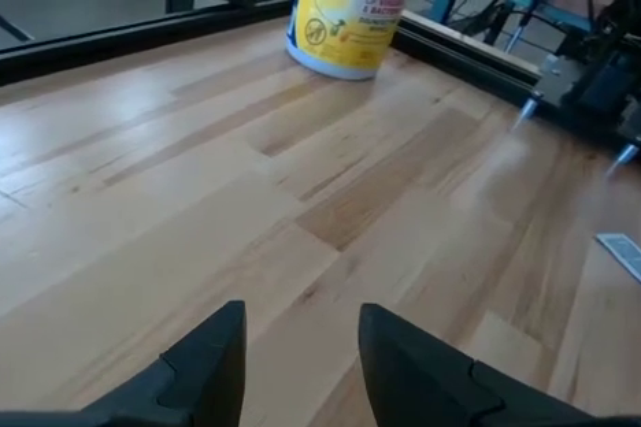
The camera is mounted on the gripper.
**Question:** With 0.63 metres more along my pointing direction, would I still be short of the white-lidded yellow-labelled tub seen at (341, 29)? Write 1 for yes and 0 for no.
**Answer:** 0

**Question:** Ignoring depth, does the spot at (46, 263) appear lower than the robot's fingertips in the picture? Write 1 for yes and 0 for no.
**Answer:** 0

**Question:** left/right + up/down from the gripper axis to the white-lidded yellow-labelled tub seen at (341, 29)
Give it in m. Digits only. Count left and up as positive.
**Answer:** (-0.057, 0.110)

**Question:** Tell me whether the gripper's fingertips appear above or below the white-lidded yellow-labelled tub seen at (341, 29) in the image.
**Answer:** below

